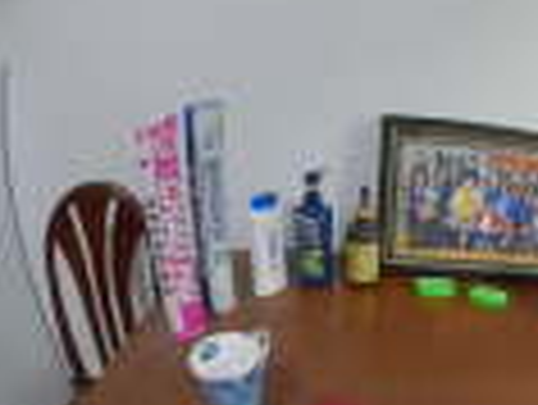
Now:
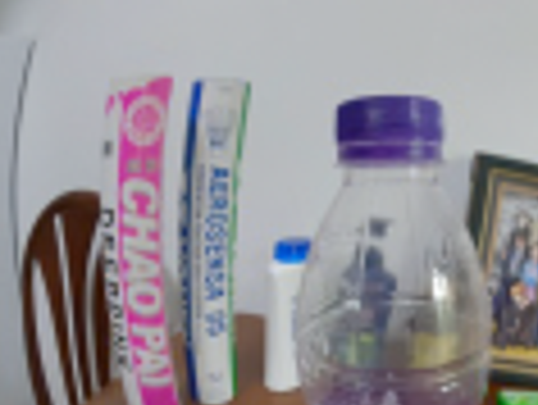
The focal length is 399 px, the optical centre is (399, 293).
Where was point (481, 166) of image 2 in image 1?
[386, 123]
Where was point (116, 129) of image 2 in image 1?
[149, 151]
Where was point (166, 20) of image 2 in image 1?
[135, 37]
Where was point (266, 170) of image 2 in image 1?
[234, 144]
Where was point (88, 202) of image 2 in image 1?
[98, 190]
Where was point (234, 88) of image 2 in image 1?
[213, 109]
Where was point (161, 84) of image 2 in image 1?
[172, 119]
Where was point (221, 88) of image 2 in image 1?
[205, 111]
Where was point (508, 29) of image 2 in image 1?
[403, 16]
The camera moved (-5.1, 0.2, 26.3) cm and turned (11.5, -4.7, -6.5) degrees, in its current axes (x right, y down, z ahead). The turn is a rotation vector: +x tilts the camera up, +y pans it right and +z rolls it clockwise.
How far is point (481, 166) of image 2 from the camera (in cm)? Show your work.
Same point in image 1: (386, 123)
Lens distortion: too large to triangulate
Depth ≈ 55.4 cm
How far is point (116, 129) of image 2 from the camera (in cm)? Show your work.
Same point in image 1: (149, 151)
Lens distortion: too large to triangulate
Depth ≈ 25.6 cm
